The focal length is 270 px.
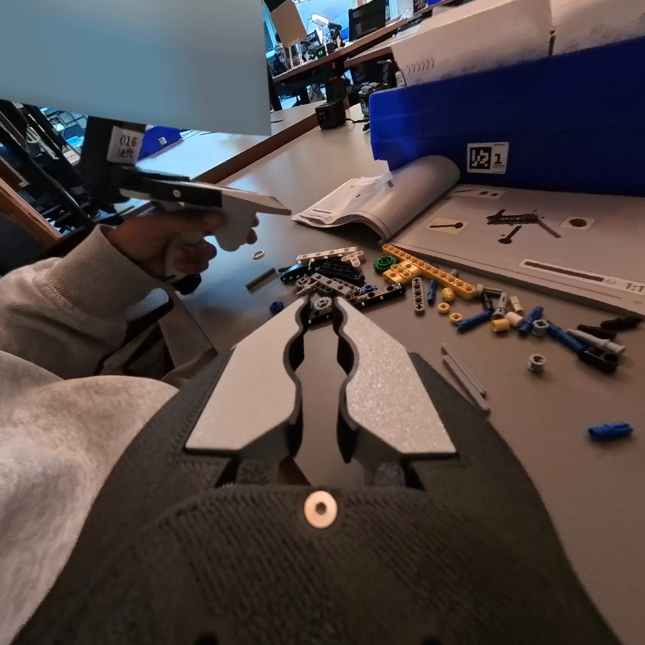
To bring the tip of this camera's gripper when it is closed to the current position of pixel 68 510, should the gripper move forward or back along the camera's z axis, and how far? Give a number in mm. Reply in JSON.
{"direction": "back", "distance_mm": 22}

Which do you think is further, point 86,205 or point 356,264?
point 86,205

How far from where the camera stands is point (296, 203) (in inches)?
17.29

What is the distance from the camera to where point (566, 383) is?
144 millimetres

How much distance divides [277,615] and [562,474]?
0.14 meters

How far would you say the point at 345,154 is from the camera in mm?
534

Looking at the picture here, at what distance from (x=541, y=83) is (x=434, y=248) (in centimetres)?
14.2

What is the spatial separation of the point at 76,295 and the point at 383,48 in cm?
226.9

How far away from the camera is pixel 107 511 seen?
5.3cm

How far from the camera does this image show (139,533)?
50 millimetres

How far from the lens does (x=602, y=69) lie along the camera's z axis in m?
0.18

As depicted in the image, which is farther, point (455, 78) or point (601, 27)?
point (455, 78)

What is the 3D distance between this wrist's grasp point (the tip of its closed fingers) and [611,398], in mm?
152

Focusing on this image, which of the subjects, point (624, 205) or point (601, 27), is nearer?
point (601, 27)

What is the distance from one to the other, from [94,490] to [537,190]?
408 millimetres

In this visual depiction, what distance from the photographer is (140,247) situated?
27.0 cm

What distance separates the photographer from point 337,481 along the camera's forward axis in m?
0.15

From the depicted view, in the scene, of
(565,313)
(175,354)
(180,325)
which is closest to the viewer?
(565,313)

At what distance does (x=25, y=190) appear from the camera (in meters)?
1.54

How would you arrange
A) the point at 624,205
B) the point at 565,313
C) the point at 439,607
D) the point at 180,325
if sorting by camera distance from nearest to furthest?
the point at 439,607, the point at 565,313, the point at 624,205, the point at 180,325

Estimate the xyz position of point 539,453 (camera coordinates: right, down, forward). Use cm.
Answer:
(10.2, 6.2, 12.7)

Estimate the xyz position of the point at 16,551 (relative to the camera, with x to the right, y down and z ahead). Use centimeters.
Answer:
(-12.4, 9.3, 11.0)

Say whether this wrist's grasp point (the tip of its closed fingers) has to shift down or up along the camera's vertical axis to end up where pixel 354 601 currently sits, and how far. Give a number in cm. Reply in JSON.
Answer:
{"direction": "down", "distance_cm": 5.6}

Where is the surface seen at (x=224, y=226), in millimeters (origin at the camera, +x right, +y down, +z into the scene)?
(-97, -95, 268)

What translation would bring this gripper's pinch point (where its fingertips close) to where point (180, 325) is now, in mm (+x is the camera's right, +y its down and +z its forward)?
(-410, 23, 630)

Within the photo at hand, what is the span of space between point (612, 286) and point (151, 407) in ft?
1.01

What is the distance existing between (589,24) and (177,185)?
31.5cm
